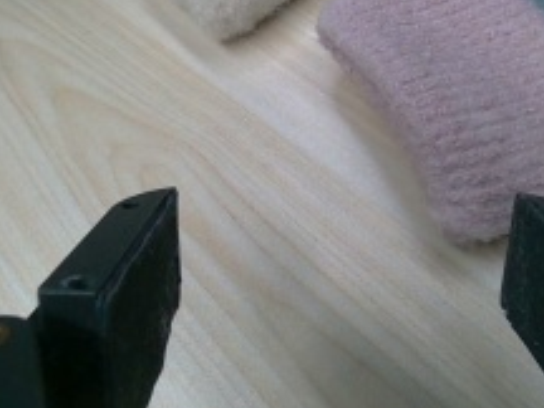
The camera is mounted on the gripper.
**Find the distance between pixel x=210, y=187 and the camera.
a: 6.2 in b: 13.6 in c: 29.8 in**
a

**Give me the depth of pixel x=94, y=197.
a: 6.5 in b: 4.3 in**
a

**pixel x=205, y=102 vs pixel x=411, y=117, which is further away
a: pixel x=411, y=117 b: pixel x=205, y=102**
b

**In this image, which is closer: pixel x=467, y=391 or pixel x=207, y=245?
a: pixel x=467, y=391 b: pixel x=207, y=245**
a

